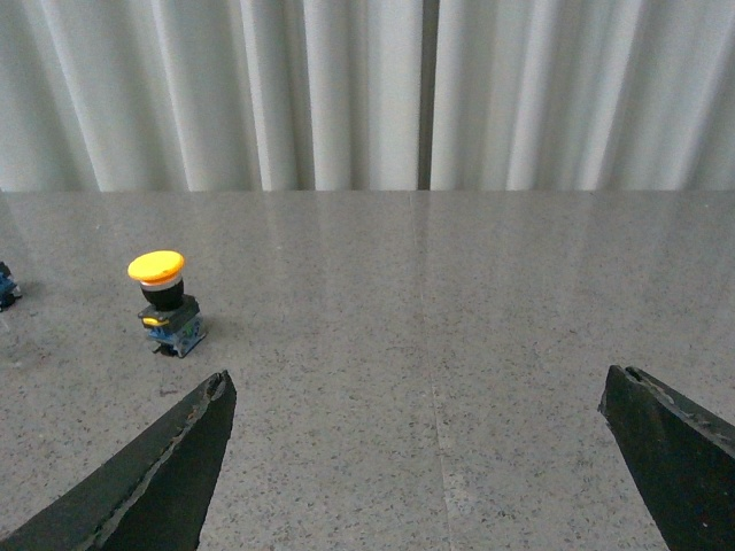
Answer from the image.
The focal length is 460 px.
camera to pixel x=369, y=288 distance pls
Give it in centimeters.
Around 44.6 cm.
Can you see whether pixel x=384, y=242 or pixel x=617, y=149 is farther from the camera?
Pixel x=617, y=149.
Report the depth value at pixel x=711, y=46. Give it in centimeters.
Around 60.5 cm.
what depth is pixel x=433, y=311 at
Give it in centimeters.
Around 40.9 cm.
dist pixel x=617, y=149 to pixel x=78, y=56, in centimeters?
Around 78.9 cm.
